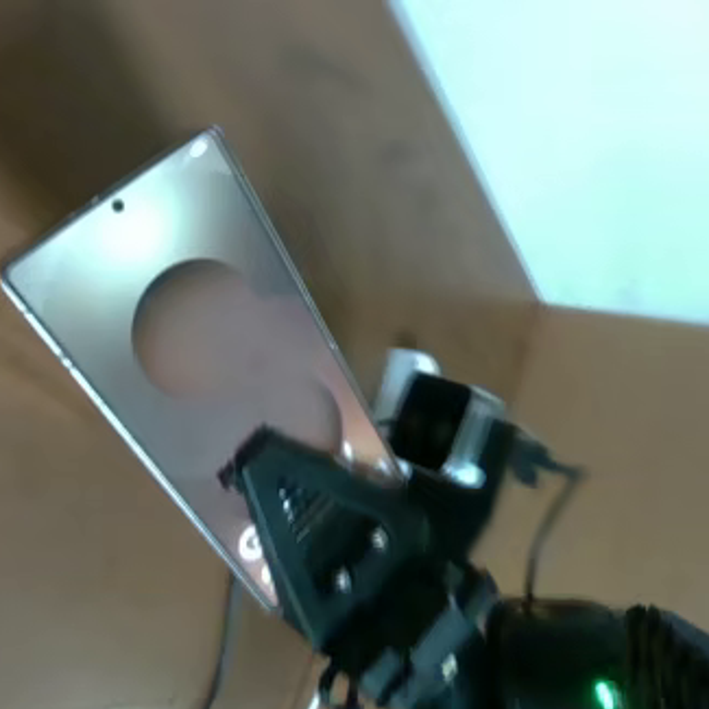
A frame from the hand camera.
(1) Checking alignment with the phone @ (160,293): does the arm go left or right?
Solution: From what I can see, left.
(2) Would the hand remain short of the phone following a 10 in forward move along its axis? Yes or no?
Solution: no
